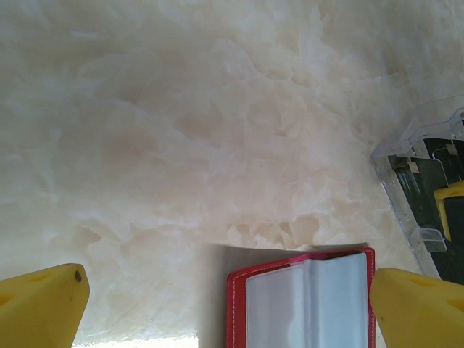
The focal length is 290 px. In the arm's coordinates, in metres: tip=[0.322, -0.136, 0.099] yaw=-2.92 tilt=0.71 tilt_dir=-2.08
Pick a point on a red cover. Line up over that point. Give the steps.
Red cover: pixel (235, 335)
Spot straight below the gripper: (155, 240)
Offset right in the image ≈ 0.046 m
Offset up in the image ≈ -0.059 m
Image right, in the arm's axes = (cos(yaw), sin(yaw)) = (cos(-2.92), sin(-2.92)) = (-0.976, -0.220)
Image up, in the arm's axes = (-sin(yaw), cos(yaw)) = (0.220, -0.976)
Move = offset right · image right + offset up · image up = 0.046 · (-0.976, -0.220) + (-0.059) · (0.220, -0.976) = (-0.058, 0.047) m
Goal = tip + move = (0.322, -0.136) + (-0.058, 0.047) = (0.264, -0.089) m
Length of the move = √((-0.058)² + 0.047²) = 0.075 m
Lined up before the move (within 0.02 m)? 0.075 ≥ 0.02, so no
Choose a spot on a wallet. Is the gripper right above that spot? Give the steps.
Wallet: pixel (305, 301)
Spot straight below the gripper: (155, 240)
Offset right in the image ≈ 0.116 m
Offset up in the image ≈ -0.054 m
Image right, in the arm's axes = (cos(yaw), sin(yaw)) = (cos(-2.92), sin(-2.92)) = (-0.976, -0.220)
Image up, in the arm's axes = (-sin(yaw), cos(yaw)) = (0.220, -0.976)
Move = offset right · image right + offset up · image up = 0.116 · (-0.976, -0.220) + (-0.054) · (0.220, -0.976) = (-0.125, 0.027) m
Goal = tip + move = (0.322, -0.136) + (-0.125, 0.027) = (0.197, -0.109) m
Length of the move = √((-0.125)² + 0.027²) = 0.128 m
Lined up (within 0.02 m)? 0.128 ≥ 0.02, so no
